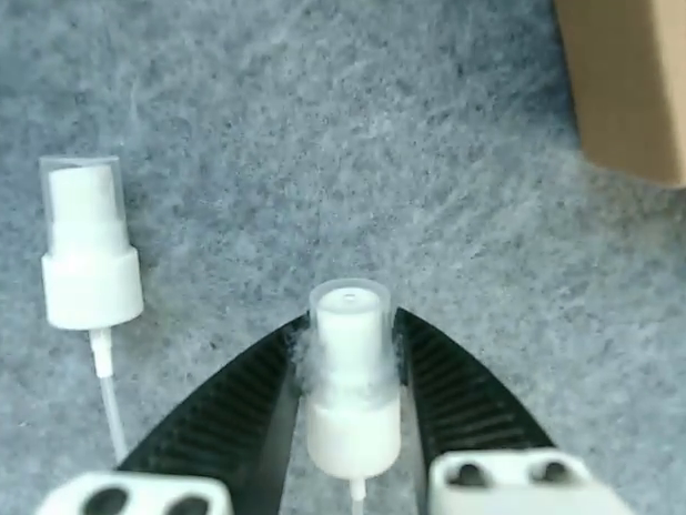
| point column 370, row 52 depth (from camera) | 4.7 inches |
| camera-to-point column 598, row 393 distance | 5.8 inches |
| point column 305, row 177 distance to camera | 5.1 inches |
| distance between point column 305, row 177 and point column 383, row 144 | 0.8 inches |
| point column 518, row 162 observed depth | 5.0 inches |
